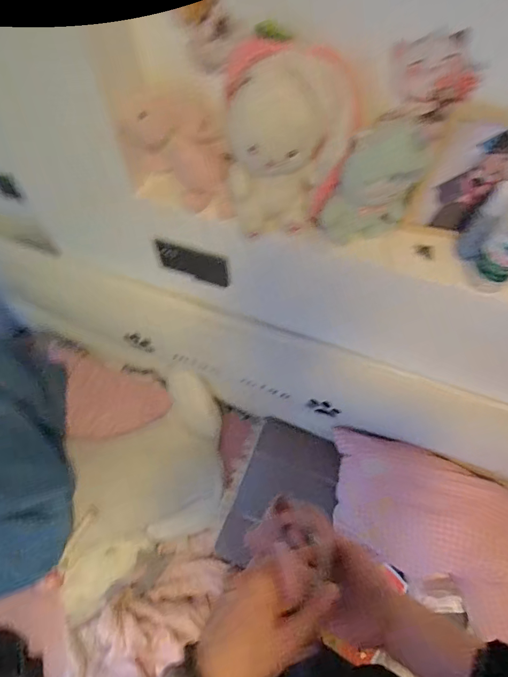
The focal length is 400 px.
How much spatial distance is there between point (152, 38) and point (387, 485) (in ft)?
3.53

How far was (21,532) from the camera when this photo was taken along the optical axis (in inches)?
41.26

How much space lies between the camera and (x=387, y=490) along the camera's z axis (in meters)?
1.02

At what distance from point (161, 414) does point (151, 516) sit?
0.967 feet

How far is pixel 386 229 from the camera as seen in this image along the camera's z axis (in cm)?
72.1

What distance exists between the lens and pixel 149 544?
111.7 cm

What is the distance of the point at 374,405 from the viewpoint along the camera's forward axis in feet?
3.49

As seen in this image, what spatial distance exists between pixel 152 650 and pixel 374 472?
0.68m

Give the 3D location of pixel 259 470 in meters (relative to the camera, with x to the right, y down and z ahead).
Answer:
(0.015, 0.388, 1.170)

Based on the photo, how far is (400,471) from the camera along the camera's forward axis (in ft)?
3.33

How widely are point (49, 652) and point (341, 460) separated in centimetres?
89.8

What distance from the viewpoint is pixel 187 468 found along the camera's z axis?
123.4cm

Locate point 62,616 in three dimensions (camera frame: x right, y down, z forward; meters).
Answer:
(-0.505, 0.733, 1.046)

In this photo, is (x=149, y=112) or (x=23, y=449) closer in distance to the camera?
(x=149, y=112)

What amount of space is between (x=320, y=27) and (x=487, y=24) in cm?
30.3

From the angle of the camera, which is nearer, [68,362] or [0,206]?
[0,206]

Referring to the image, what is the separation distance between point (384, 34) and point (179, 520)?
4.124ft

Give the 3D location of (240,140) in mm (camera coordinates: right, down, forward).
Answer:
(-20, -295, 592)

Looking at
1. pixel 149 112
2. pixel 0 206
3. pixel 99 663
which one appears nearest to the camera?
pixel 149 112

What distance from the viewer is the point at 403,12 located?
2.183ft

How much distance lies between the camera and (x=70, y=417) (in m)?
1.28

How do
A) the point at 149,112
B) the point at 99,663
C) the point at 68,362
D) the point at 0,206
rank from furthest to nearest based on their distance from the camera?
the point at 68,362 > the point at 0,206 > the point at 99,663 > the point at 149,112

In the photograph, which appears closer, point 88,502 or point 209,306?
point 209,306
